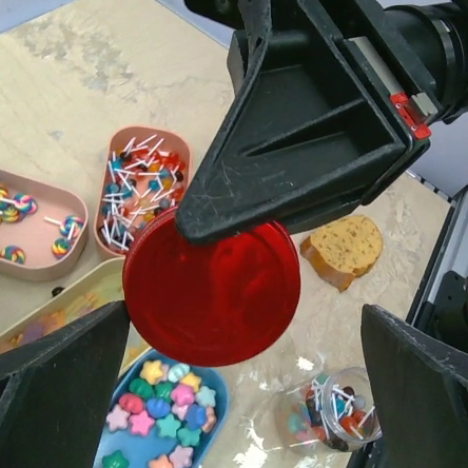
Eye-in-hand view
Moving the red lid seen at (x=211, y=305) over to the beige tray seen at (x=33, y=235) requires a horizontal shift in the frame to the left.
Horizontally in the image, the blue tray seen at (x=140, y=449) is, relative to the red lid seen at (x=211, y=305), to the left.
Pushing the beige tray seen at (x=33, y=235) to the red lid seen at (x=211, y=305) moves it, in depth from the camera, closer
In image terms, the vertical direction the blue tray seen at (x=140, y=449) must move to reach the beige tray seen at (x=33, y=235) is up.
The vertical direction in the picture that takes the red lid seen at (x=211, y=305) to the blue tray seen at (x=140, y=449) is down.
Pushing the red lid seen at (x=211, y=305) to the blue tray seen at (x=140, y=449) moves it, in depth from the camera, farther
